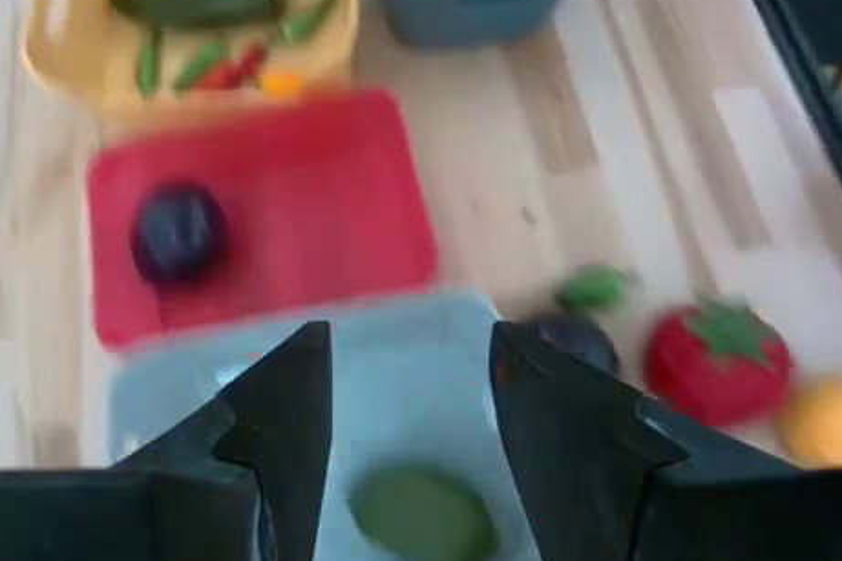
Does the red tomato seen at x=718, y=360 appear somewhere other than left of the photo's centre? yes
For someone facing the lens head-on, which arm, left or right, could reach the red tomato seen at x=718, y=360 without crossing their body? left
